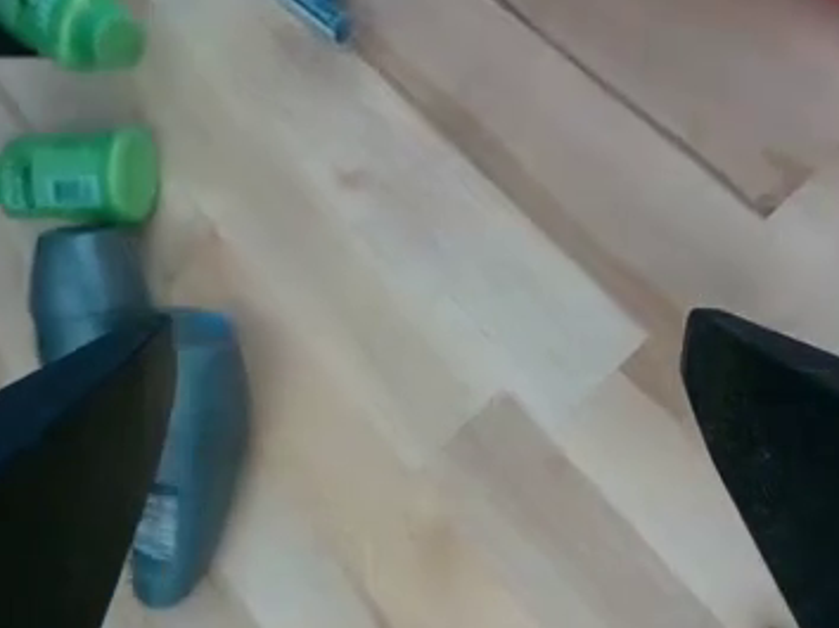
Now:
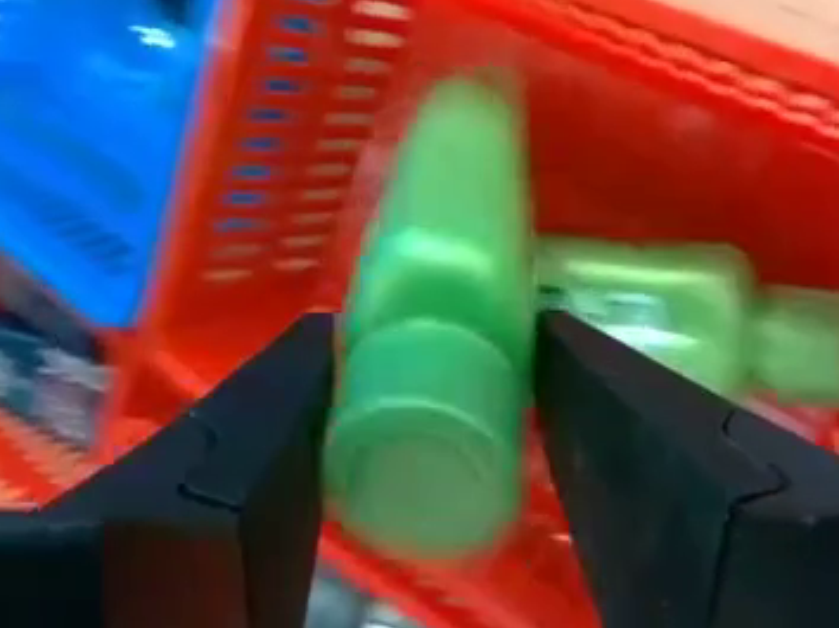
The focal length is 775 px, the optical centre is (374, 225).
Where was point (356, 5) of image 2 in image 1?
out of view
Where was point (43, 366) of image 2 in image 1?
out of view
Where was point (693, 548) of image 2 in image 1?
on the gripper
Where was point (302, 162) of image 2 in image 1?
out of view
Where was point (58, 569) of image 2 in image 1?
on the gripper
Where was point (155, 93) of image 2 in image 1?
out of view
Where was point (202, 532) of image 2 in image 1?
on the gripper
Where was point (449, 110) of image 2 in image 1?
out of view
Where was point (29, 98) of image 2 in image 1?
out of view
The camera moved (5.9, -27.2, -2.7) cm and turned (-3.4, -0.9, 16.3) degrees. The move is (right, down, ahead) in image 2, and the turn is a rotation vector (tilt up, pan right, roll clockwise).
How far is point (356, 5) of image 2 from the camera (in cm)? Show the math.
Match in image 1: out of view, so can't triangulate
Depth ≈ 17.4 cm
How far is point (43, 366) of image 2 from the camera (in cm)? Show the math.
Match in image 1: out of view, so can't triangulate
Depth ≈ 27.1 cm
